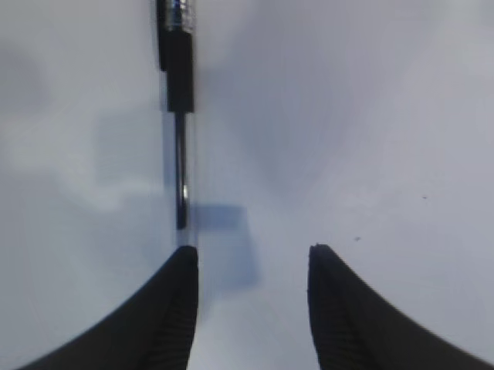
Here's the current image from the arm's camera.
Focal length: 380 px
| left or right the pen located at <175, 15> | left |
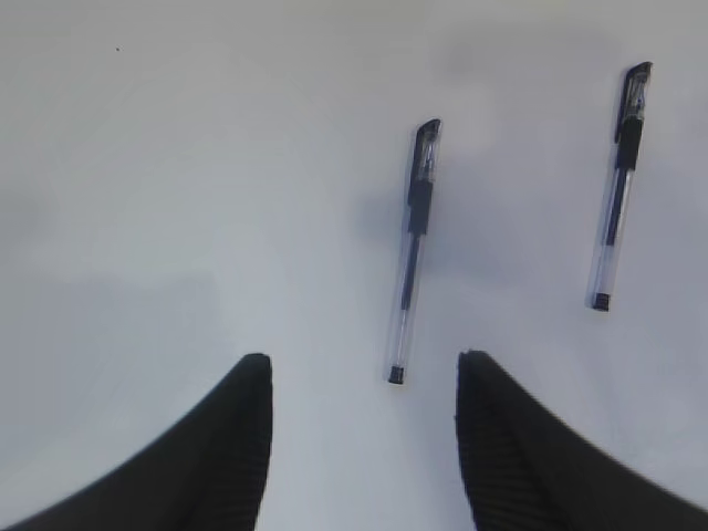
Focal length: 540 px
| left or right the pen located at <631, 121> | right |
